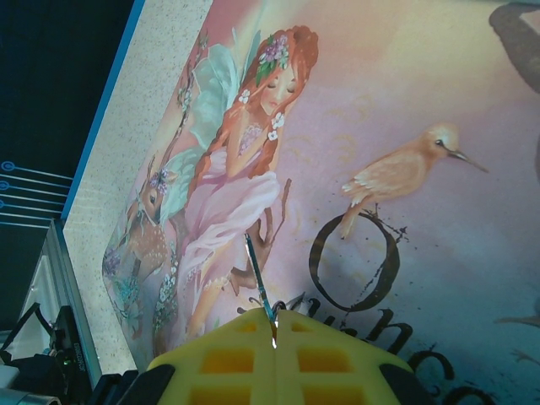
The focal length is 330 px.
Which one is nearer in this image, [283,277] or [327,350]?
[327,350]

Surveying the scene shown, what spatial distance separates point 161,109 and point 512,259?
0.374m

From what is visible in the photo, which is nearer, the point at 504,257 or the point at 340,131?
the point at 504,257

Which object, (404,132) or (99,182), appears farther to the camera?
(99,182)

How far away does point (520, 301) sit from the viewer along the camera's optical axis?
2.39 inches

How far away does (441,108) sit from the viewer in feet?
0.249

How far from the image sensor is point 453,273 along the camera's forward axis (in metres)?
0.069

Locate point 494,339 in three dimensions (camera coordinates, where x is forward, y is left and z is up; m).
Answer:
(0.063, -0.043, -0.026)

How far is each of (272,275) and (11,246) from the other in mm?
700

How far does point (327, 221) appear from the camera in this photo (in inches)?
3.69

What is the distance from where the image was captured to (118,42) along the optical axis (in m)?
0.547

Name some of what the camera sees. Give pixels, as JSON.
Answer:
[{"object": "key", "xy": [257, 272]}]

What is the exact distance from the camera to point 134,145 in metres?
0.410

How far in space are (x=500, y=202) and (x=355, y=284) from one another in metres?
0.037

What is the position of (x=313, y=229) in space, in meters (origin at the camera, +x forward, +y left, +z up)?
(0.097, -0.012, -0.007)

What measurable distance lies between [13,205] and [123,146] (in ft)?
1.004

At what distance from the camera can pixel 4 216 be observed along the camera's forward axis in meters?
0.576

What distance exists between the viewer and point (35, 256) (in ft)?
2.107
